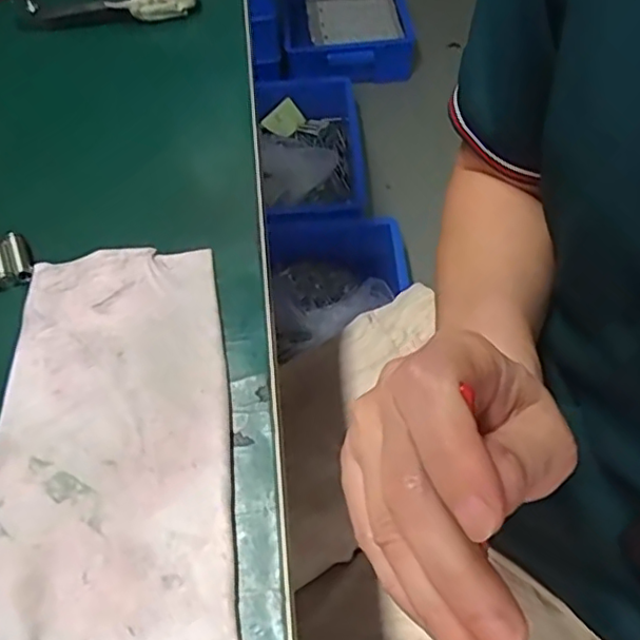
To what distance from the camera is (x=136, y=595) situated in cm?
19.9

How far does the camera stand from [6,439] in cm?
22.8

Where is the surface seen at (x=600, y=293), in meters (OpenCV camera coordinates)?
(0.107, -0.010, 0.245)

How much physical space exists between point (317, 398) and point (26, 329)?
187 mm

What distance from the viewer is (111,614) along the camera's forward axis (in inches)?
7.73

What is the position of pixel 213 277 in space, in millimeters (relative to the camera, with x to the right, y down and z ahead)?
(-44, -18, 268)

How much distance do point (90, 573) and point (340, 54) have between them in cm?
143.5

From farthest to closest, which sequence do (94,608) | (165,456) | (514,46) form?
(514,46) > (165,456) > (94,608)

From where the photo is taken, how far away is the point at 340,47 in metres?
1.47

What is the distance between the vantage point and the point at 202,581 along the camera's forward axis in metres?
0.20

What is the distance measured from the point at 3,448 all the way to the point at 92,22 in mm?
271

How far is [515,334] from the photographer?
0.27m

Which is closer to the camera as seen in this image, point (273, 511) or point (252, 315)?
point (273, 511)

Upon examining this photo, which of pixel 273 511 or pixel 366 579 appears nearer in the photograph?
pixel 273 511

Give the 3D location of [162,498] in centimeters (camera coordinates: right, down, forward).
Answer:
(-5.3, 6.0, 21.5)

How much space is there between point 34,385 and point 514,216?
245 mm

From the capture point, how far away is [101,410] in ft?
0.77

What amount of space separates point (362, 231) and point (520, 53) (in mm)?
969

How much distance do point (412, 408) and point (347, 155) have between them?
4.219ft

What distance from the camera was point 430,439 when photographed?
0.15 meters

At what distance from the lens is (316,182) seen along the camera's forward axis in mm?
1251

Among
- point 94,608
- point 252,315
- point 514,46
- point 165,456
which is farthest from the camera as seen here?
point 514,46

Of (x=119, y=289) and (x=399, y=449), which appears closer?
(x=399, y=449)
